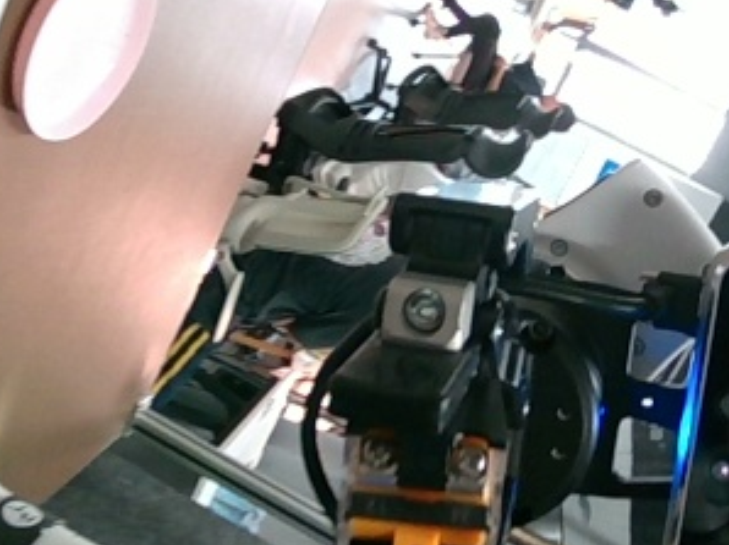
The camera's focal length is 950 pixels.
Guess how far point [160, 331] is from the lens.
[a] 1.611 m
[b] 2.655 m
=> [a] 1.611 m
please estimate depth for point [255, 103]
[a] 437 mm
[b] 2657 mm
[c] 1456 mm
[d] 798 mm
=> [c] 1456 mm
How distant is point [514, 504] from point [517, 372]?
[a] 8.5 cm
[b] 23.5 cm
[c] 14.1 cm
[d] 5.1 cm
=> [d] 5.1 cm
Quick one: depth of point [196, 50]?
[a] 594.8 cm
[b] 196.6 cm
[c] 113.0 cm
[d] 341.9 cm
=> [c] 113.0 cm
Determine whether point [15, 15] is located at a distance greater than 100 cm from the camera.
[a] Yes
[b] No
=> [b] No
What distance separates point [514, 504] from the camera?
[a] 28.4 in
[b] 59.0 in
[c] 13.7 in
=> [c] 13.7 in
